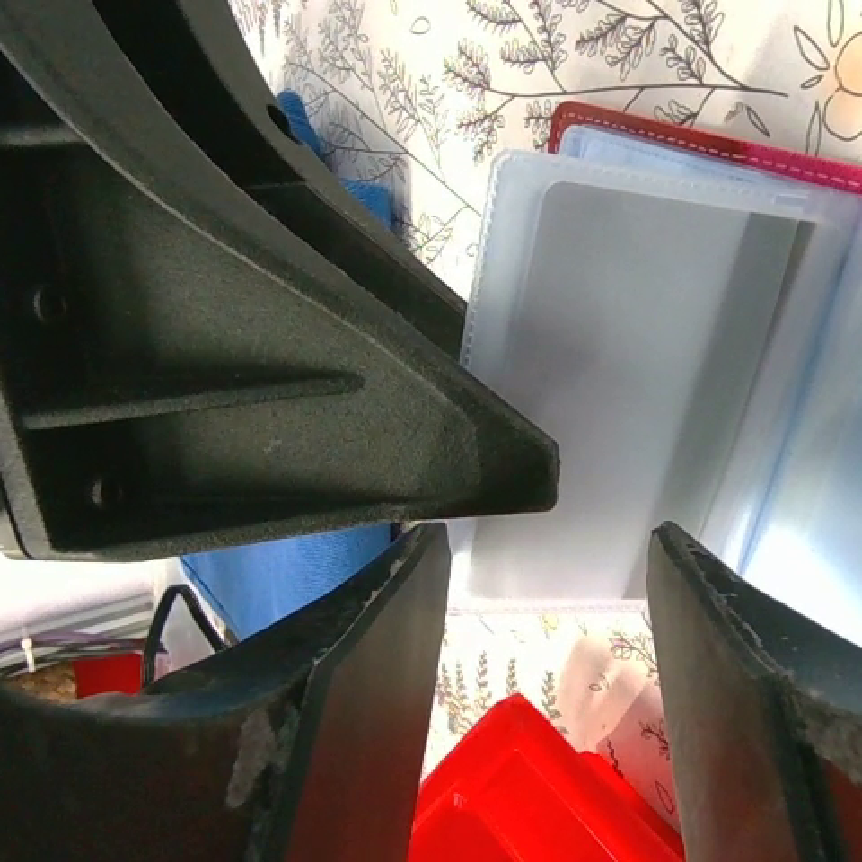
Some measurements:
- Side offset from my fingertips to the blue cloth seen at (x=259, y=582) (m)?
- left 0.133 m
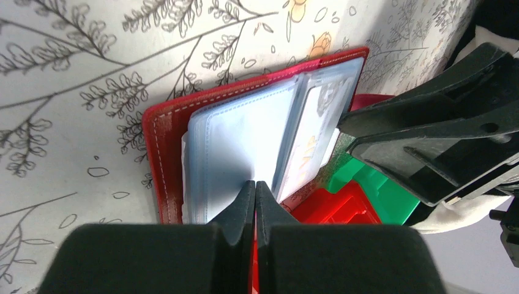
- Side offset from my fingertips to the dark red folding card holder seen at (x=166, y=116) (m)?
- left 0.031 m
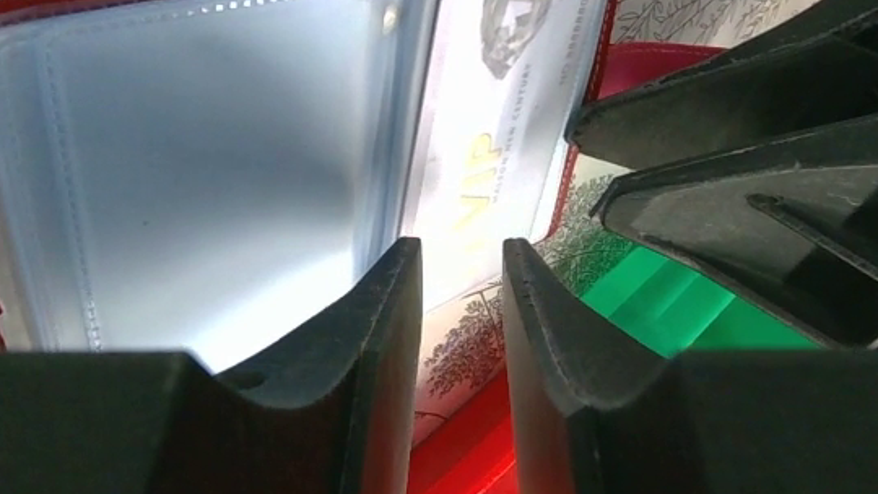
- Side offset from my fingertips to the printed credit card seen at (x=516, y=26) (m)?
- right 0.011 m
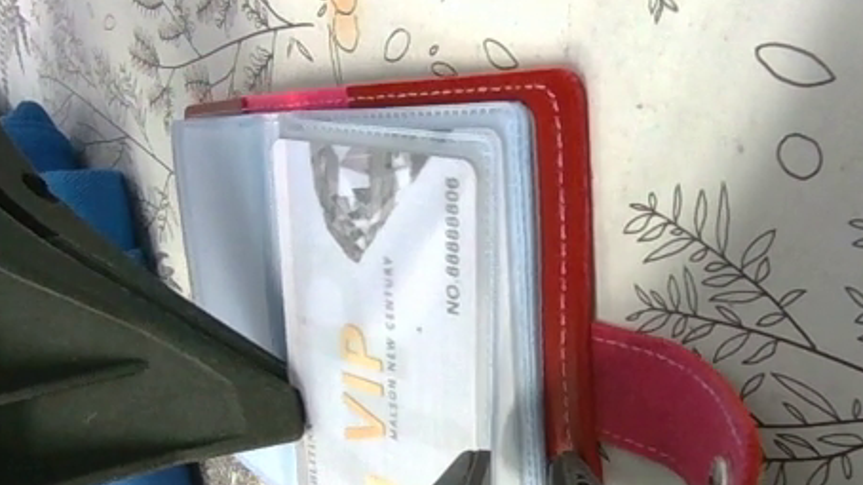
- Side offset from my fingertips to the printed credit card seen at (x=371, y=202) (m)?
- left 0.029 m
